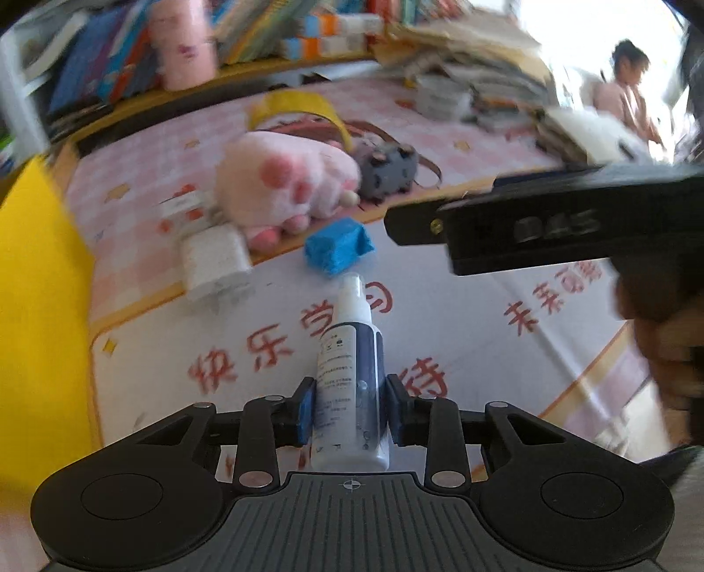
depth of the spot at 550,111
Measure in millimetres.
346
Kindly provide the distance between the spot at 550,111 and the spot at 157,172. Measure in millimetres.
518
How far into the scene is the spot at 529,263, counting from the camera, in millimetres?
90
